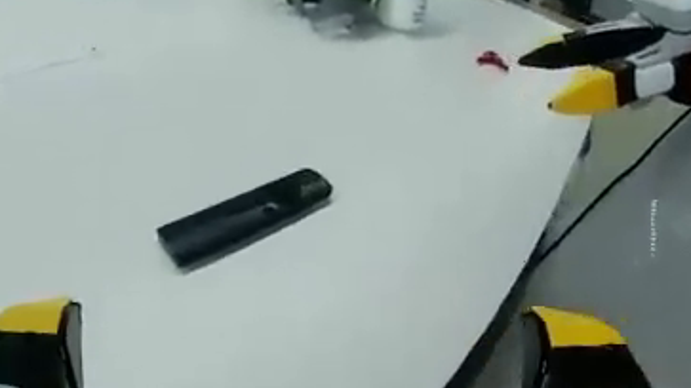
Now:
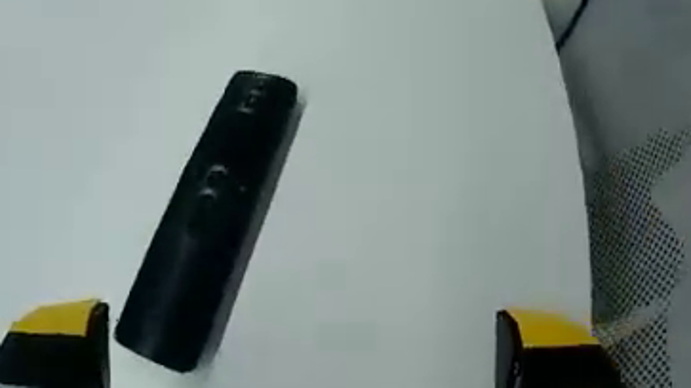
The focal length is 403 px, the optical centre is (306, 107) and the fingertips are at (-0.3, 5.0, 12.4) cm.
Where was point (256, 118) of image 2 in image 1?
[302, 193]
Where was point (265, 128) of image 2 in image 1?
[301, 200]
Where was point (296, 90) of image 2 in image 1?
[331, 192]
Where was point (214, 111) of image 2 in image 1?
[284, 177]
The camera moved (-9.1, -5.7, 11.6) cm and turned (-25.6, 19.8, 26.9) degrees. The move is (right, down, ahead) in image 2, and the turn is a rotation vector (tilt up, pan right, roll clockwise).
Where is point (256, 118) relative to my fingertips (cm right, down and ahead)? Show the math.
Same point in image 1: (302, 193)
Lens distortion: small
Corrected for the turn = (302, 193) rotated by (25.6, -19.8, -26.9) degrees = (158, 41)
Parallax in x = 158 - 256 = -98 px
Pixels from centre = 158 - 306 = -148 px
Depth = (focal length × move right - pixels from centre × move ahead) / parallax = (403 × (-9.1) - (-148) × 11.6) / (-98) = (-3667.3 - (-1716.8)) / (-98) = -1950.5 / (-98) = 19.9 cm
Right of the camera = (x - centre x) × depth / focal length = (256 - 306) × 19.9 / 403 = -2.5 cm
Down from the camera = (y - centre y) × depth / focal length = (118 - 107) × 19.9 / 403 = 0.5 cm
From the fingertips = (right, down, depth) - fingertips = (-2.5, 0.5, 19.9) - (-0.3, 5.0, 12.4) = (-2.2, -4.5, 7.5) cm
If I closed now, would that point be between the fingertips? no
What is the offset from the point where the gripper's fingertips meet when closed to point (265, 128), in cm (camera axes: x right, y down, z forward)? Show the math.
Same point in image 1: (301, 200)
Lens distortion: small
Corrected for the turn = (301, 200) rotated by (25.6, -19.8, -26.9) degrees = (161, 48)
Parallax in x = 161 - 265 = -104 px
Pixels from centre = 161 - 306 = -145 px
Depth = (focal length × move right - pixels from centre × move ahead) / parallax = (403 × (-9.1) - (-145) × 11.6) / (-104) = (-3667.3 - (-1682)) / (-104) = -1985.3 / (-104) = 19.1 cm
Right of the camera = (x - centre x) × depth / focal length = (265 - 306) × 19.1 / 403 = -1.9 cm
Down from the camera = (y - centre y) × depth / focal length = (128 - 107) × 19.1 / 403 = 1.0 cm
From the fingertips = (right, down, depth) - fingertips = (-1.9, 1.0, 19.1) - (-0.3, 5.0, 12.4) = (-1.6, -4.0, 6.7) cm
If I closed now, would that point be between the fingertips? no
